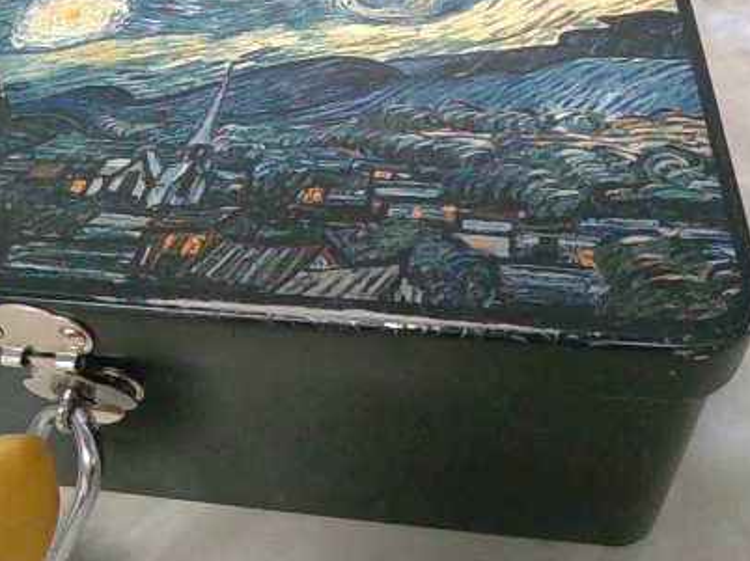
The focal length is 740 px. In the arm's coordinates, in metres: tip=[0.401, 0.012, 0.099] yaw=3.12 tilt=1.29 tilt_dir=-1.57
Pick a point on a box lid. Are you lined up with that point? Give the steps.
Box lid: pixel (349, 103)
Going straight down, the gripper lands at: (421, 487)
Error right in the picture ≈ -0.014 m
Error up in the picture ≈ 0.083 m
Picture right, in the arm's axes = (cos(yaw), sin(yaw)) = (cos(3.12), sin(3.12)) = (-1.000, 0.022)
Picture up, in the arm's axes = (-sin(yaw), cos(yaw)) = (-0.022, -1.000)
Move = error right × picture right + error up × picture up = -0.014 × (-1.000, 0.022) + 0.083 × (-0.022, -1.000) = (0.012, -0.083) m
Target = tip + move = (0.401, 0.012) + (0.012, -0.083) = (0.413, -0.071) m
Distance to move = √(0.012² + (-0.083)²) = 0.084 m
Lined up (within 0.02 m)? 0.084 ≥ 0.02, so no
